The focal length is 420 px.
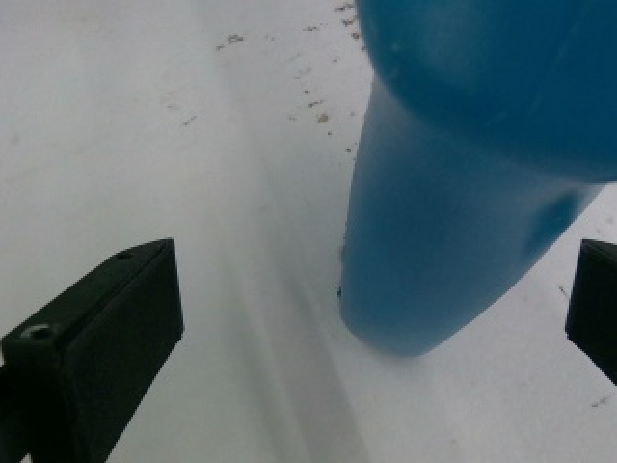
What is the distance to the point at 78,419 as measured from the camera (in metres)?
0.062

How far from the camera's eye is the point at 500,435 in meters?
0.150

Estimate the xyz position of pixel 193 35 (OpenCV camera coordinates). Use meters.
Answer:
(-0.064, -0.111, 0.240)

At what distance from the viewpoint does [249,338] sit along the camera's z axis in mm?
172

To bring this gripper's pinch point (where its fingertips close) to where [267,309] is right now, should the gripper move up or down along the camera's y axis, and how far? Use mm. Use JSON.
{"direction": "down", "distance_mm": 26}

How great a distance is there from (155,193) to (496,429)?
176 mm

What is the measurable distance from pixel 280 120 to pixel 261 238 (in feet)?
0.212

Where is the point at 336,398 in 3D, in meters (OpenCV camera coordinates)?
(0.011, 0.064, 0.160)

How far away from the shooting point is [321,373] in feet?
0.538

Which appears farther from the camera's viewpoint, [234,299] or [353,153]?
[353,153]

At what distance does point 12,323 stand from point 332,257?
0.136 meters

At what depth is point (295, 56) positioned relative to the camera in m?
0.230

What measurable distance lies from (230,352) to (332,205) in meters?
0.077

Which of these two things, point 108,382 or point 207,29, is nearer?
point 108,382

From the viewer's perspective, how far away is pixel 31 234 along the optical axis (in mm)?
197

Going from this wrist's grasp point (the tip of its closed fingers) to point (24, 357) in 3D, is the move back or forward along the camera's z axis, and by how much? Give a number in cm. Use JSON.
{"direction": "back", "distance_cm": 5.2}

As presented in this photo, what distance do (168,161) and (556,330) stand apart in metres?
0.189

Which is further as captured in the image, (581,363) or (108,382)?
(581,363)

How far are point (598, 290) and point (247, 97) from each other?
18.5cm

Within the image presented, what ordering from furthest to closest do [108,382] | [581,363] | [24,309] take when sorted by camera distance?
1. [24,309]
2. [581,363]
3. [108,382]

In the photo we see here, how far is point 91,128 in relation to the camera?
21.9 centimetres

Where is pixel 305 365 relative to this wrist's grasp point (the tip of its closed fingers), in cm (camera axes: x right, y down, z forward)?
(-1.7, 4.7, 5.4)

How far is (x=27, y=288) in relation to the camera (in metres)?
0.187

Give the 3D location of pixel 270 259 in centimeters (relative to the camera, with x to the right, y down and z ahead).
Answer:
(-1.6, 1.2, 18.4)

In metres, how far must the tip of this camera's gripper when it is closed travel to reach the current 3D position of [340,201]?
0.084

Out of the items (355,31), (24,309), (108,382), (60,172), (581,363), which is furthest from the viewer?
(355,31)

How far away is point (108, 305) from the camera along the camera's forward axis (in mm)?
71
